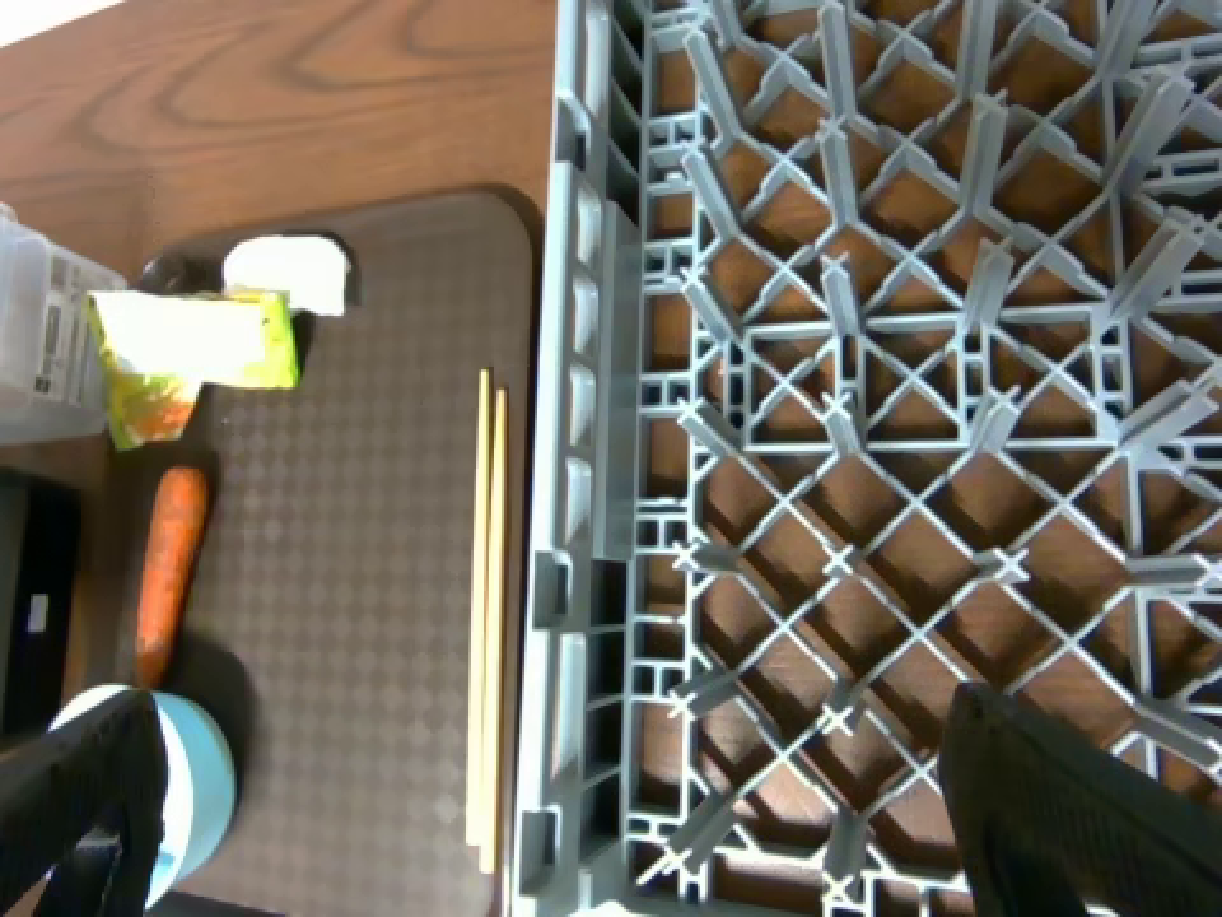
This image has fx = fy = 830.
- the white paper at pixel (283, 268) physical width (mm): 39
- depth of the carrot at pixel (171, 566) (mm): 489
- the wrapper at pixel (189, 357) or the chopsticks at pixel (479, 612) in front: chopsticks
